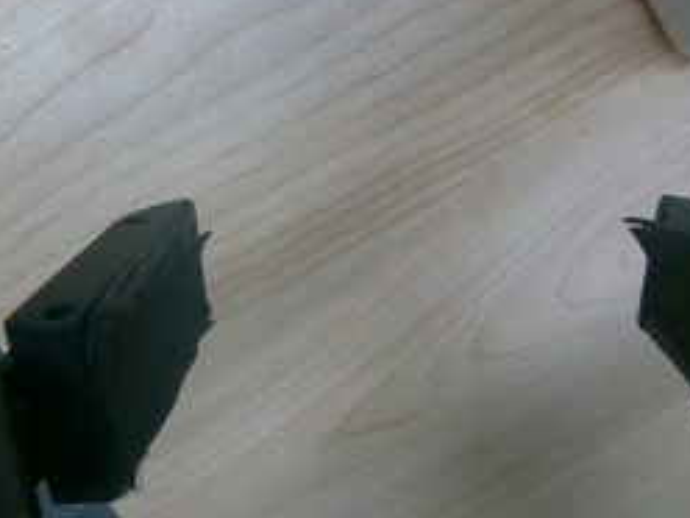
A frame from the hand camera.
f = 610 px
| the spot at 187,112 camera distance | 17.3 centimeters |
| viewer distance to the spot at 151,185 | 17.6 centimeters |
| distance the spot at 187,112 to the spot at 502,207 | 9.4 centimeters |
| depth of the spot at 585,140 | 17.1 centimeters |
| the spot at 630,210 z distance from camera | 17.3 centimeters |
